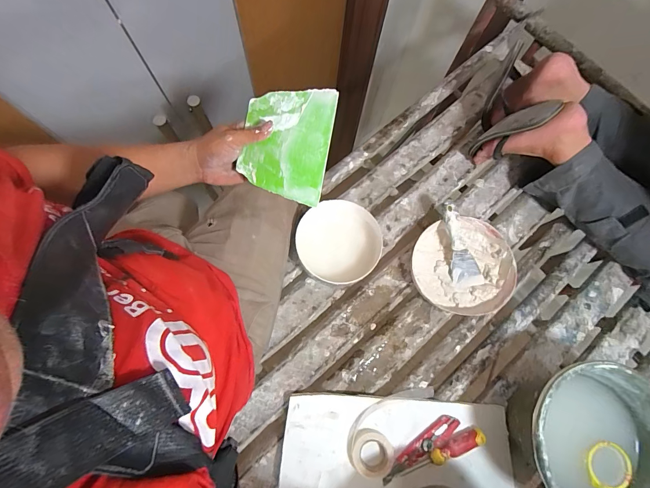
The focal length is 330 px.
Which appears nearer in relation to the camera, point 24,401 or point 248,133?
point 24,401

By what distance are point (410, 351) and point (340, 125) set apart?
1.061 m

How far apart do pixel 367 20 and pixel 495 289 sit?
963 mm

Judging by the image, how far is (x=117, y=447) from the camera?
0.580ft

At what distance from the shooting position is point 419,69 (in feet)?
5.420

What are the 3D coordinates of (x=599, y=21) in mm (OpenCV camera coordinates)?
(1003, -810, 1188)

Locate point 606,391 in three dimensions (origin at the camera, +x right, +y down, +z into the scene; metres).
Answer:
(0.494, 0.259, 0.571)

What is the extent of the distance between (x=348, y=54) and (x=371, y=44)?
0.321ft

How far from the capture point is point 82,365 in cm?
19.8

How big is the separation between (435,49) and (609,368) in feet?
4.951

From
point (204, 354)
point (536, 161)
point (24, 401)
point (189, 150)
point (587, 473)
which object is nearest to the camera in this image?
point (24, 401)

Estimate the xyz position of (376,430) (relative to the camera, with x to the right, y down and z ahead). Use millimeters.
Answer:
(95, 349, 611)

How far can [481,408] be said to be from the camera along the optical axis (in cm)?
63.7

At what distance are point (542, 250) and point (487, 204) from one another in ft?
0.508

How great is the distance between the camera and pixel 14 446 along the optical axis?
15.0cm

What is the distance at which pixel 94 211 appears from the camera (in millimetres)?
284

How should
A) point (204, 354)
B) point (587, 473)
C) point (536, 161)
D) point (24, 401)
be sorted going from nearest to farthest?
point (24, 401) → point (204, 354) → point (587, 473) → point (536, 161)

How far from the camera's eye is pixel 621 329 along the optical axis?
2.274 feet

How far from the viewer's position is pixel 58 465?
154mm

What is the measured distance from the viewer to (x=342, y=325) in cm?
68.8

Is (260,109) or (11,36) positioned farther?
(11,36)

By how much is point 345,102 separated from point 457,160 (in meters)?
0.736
